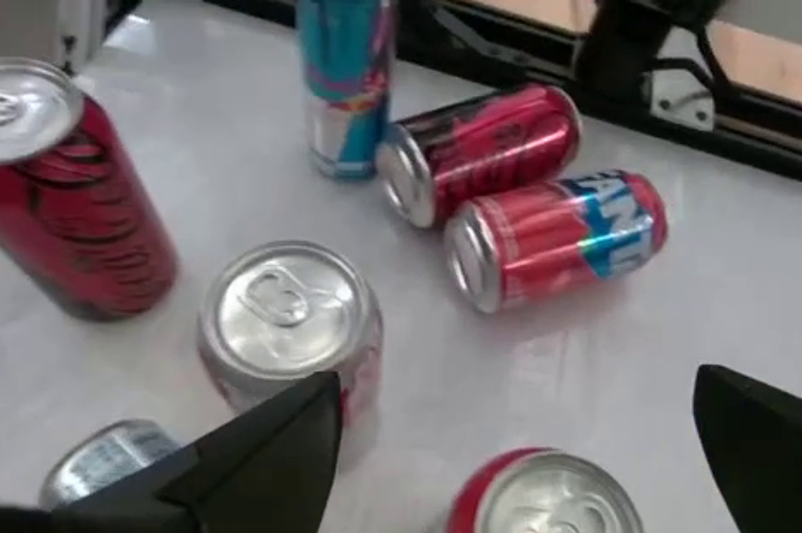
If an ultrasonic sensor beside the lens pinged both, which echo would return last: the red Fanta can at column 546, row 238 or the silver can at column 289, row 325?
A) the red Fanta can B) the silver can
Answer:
A) the red Fanta can
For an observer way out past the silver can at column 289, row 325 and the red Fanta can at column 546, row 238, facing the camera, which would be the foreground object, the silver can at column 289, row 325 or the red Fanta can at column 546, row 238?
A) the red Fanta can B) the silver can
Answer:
A) the red Fanta can
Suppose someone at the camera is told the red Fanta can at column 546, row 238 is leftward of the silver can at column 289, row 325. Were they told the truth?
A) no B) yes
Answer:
A) no
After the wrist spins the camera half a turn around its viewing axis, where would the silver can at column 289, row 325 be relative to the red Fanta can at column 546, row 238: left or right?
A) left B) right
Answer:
B) right
